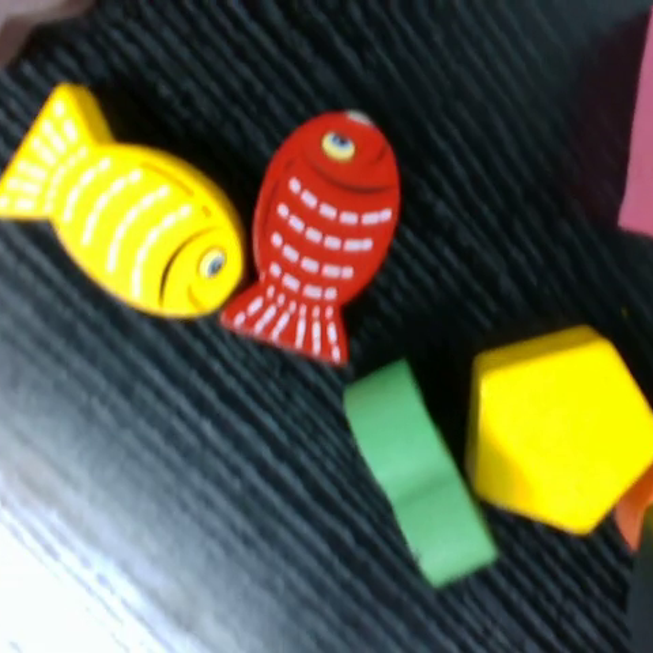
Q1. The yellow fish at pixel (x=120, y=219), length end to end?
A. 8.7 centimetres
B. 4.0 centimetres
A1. B

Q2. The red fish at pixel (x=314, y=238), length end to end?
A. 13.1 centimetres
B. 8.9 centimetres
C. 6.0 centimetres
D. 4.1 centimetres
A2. D

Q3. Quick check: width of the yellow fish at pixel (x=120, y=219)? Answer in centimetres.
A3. 2.4 centimetres

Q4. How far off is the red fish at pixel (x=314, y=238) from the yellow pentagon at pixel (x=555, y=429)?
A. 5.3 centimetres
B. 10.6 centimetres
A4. A

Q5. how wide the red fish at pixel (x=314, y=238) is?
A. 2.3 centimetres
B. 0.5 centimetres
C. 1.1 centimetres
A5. A

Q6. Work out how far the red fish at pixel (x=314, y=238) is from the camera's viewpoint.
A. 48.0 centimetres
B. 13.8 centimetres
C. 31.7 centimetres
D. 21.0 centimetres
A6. B

